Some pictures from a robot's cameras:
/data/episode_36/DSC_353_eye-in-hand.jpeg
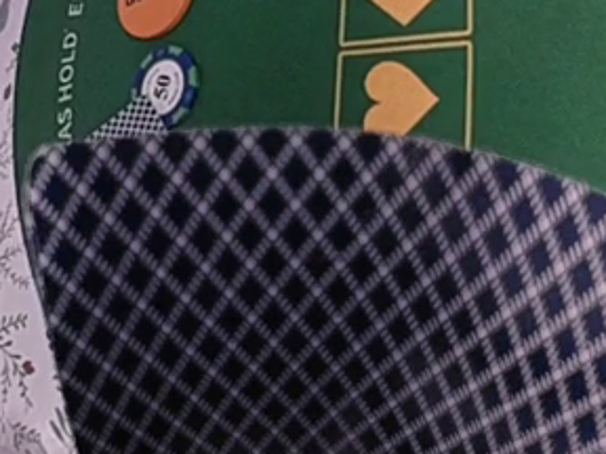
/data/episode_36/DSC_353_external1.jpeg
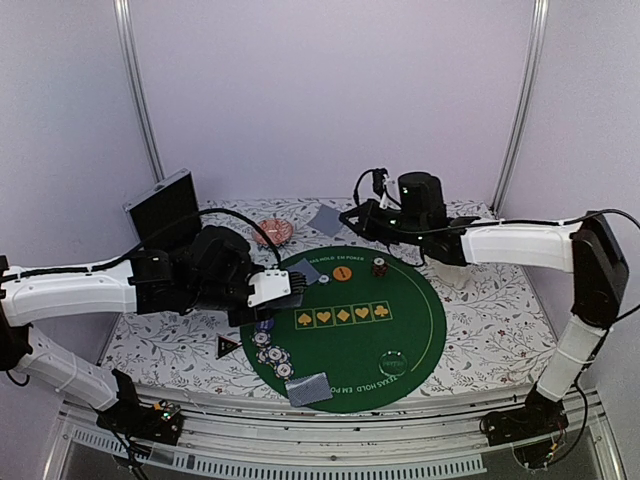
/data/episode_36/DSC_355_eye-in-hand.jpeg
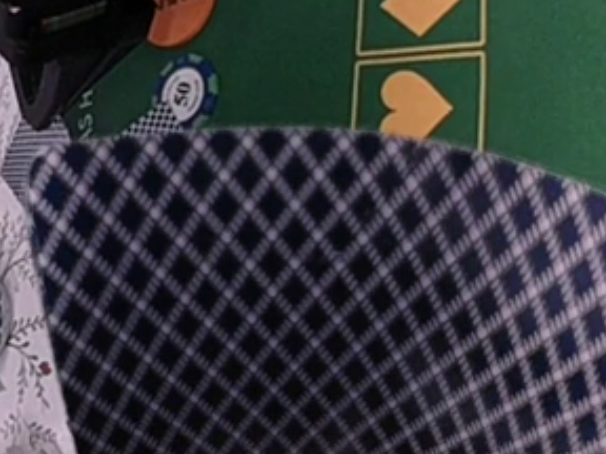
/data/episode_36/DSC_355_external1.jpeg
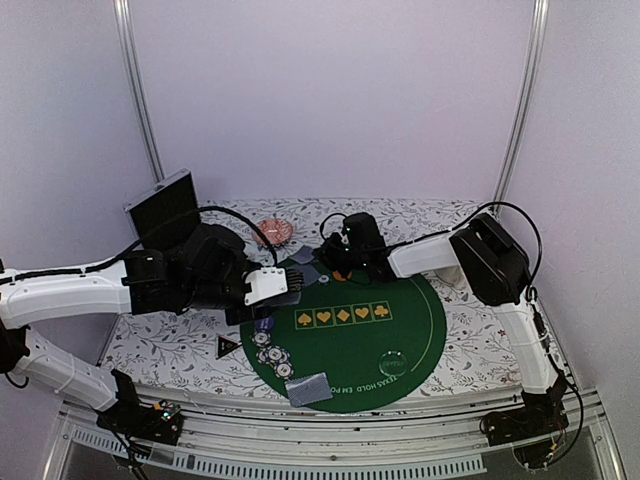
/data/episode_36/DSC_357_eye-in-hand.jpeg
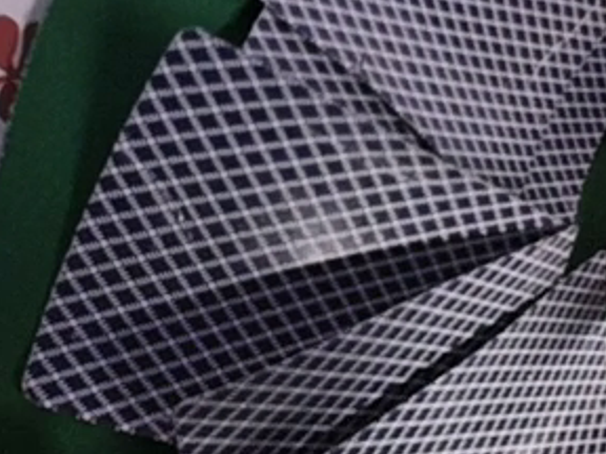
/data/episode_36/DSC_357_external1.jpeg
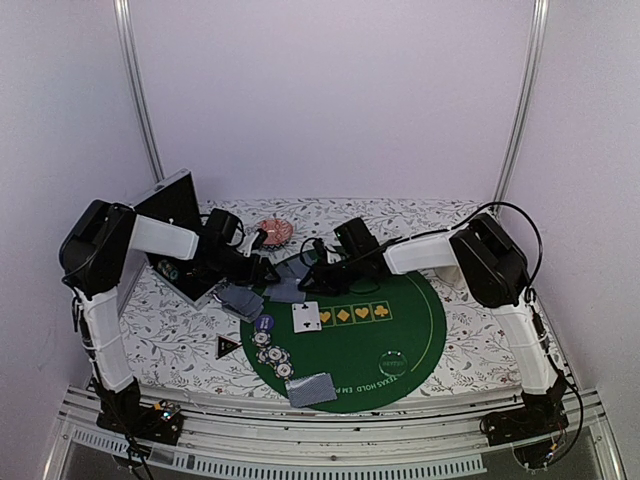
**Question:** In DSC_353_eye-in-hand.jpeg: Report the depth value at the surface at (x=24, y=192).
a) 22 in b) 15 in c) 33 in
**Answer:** b) 15 in

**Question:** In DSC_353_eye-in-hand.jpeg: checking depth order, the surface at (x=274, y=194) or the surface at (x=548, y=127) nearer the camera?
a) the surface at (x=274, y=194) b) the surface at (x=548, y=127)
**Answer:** a) the surface at (x=274, y=194)

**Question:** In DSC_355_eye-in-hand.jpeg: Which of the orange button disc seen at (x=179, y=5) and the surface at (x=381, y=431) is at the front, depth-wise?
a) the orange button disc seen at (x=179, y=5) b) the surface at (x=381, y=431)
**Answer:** b) the surface at (x=381, y=431)

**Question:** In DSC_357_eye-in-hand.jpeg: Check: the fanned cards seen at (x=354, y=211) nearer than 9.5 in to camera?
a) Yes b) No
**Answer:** a) Yes

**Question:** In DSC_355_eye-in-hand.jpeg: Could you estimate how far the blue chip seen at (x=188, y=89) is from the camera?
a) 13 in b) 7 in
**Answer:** a) 13 in

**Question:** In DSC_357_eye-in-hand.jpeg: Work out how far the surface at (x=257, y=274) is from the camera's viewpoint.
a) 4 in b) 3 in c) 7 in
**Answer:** a) 4 in

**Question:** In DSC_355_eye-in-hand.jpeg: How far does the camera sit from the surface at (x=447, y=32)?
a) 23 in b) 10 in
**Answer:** b) 10 in

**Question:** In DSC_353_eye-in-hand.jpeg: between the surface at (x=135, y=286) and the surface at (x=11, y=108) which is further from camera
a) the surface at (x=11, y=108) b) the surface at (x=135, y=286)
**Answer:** a) the surface at (x=11, y=108)

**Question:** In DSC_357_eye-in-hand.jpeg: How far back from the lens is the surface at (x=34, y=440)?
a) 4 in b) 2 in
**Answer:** a) 4 in

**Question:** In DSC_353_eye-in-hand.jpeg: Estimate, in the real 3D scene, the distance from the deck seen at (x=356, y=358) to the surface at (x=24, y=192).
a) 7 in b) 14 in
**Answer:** b) 14 in

